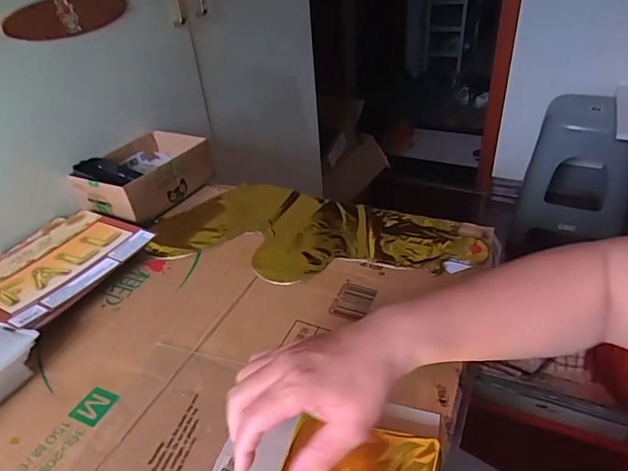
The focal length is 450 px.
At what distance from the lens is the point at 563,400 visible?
0.63 m

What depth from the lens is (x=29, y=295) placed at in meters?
0.51

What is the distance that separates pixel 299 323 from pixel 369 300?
85 mm

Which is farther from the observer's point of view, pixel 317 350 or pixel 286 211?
pixel 286 211

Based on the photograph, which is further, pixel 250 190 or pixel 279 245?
pixel 250 190

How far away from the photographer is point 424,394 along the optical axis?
0.40 metres

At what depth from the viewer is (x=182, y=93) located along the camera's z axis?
95.9 centimetres

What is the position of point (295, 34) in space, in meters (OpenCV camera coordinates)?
(-0.052, -0.566, 1.256)

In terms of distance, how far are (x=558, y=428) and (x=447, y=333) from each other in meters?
0.45

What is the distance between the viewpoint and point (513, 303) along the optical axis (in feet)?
1.12

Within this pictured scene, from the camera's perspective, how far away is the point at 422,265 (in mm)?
547

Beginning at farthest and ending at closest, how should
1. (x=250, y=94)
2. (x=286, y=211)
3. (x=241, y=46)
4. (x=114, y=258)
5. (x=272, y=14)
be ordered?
(x=250, y=94), (x=241, y=46), (x=272, y=14), (x=286, y=211), (x=114, y=258)

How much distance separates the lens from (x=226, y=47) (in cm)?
131.8

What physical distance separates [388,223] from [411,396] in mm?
274

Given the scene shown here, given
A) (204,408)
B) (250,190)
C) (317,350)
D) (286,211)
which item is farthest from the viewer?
(250,190)

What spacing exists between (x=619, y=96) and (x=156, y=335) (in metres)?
2.35

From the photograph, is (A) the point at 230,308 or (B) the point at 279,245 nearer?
(A) the point at 230,308

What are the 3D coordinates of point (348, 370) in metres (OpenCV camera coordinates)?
(0.023, 0.090, 0.296)

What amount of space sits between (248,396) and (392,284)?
26.1 centimetres

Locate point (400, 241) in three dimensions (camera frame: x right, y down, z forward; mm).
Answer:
(113, 8, 583)

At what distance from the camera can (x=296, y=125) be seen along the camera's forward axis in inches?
67.52

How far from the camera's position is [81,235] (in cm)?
60.9

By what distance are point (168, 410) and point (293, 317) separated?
154 mm
